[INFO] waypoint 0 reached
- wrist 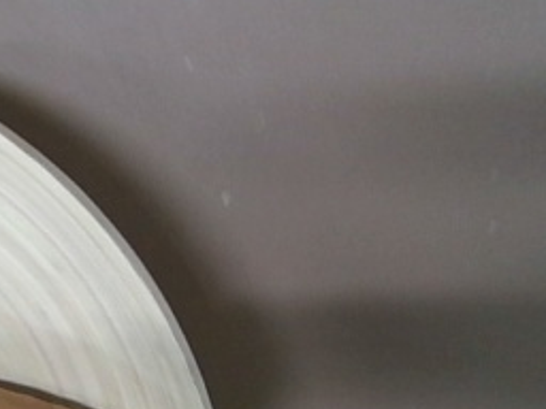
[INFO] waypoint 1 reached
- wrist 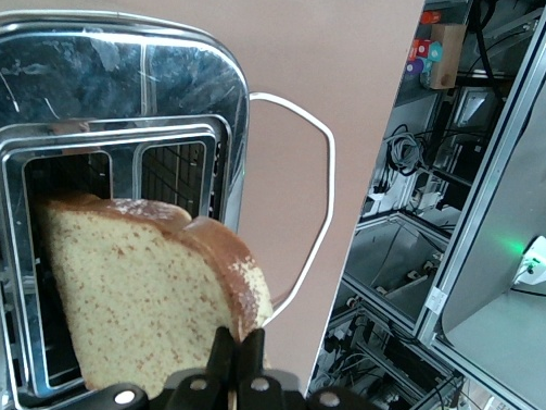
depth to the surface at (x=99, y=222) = 6 inches.
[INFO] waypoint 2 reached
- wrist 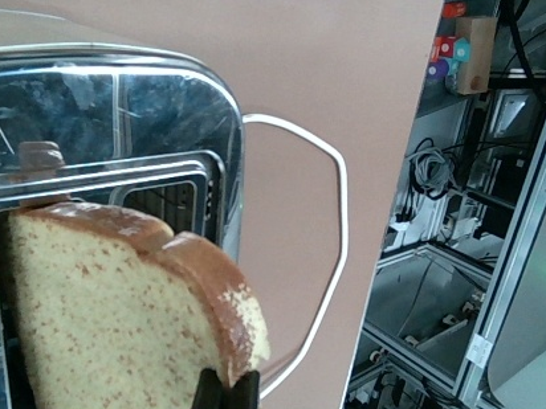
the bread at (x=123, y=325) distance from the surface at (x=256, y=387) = 2 inches.
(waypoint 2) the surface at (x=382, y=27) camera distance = 22 inches.
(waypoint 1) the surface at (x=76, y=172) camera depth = 8 inches.
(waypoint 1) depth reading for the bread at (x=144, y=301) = 6 inches.
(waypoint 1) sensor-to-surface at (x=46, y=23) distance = 6 inches.
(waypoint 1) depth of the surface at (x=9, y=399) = 9 inches.
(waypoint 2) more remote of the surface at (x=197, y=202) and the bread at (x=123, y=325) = The surface at (x=197, y=202).
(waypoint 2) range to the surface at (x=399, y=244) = 84 inches.
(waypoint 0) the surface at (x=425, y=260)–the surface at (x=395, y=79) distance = 2 inches.
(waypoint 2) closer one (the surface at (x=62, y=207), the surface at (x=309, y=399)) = The surface at (x=62, y=207).
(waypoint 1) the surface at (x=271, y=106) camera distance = 19 inches.
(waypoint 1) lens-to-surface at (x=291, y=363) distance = 31 inches.
